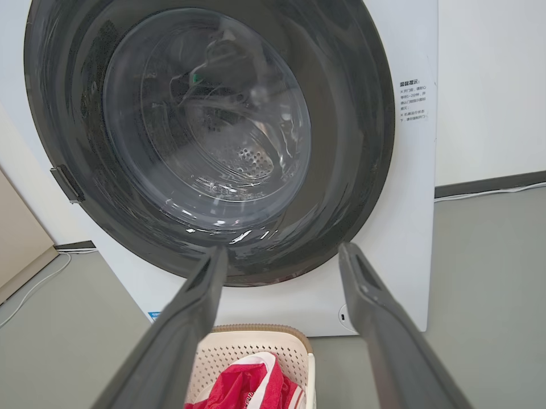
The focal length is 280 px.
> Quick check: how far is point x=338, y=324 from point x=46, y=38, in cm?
64.2 cm.
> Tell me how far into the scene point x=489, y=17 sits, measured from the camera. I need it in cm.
72.9 cm.
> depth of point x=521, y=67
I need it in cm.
76.9 cm.
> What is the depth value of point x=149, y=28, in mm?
356 mm.
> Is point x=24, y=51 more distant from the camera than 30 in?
No.
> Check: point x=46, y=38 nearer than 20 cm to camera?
No.
